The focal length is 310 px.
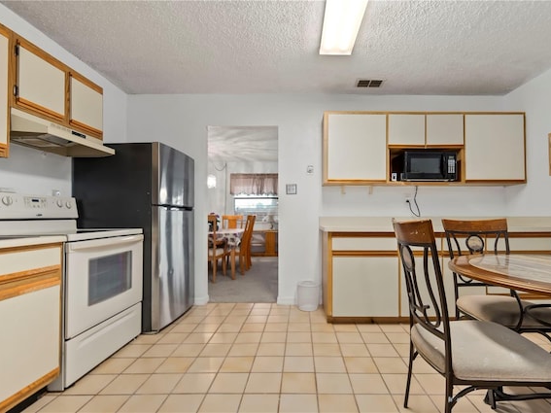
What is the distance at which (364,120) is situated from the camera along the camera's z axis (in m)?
3.02

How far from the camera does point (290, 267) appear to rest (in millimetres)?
3353

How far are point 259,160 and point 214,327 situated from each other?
544cm

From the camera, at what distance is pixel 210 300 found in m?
3.49

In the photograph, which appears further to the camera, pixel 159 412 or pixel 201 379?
pixel 201 379

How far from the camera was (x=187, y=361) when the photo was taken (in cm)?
207

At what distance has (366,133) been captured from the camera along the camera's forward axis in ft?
9.89

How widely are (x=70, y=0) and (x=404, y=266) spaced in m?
2.43

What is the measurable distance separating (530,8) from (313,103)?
185 cm

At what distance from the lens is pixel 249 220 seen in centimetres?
519

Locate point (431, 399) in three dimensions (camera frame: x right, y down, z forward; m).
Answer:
(0.82, 1.01, 1.62)

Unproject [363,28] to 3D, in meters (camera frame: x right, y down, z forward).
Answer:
(0.62, -1.24, 2.17)

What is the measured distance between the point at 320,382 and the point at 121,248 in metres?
1.60

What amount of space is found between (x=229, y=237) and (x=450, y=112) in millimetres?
3329

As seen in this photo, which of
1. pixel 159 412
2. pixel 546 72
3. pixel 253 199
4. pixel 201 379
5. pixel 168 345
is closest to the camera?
pixel 159 412

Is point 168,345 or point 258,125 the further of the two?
point 258,125

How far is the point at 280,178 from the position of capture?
3361mm

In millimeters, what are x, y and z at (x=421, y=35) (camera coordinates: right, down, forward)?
(1052, -1233, 2237)

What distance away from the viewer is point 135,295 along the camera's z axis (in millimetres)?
2418

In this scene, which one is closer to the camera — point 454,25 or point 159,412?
point 159,412

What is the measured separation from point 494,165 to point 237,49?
261cm

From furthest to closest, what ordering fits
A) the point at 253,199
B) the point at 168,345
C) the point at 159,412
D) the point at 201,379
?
the point at 253,199
the point at 168,345
the point at 201,379
the point at 159,412

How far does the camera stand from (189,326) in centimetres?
273
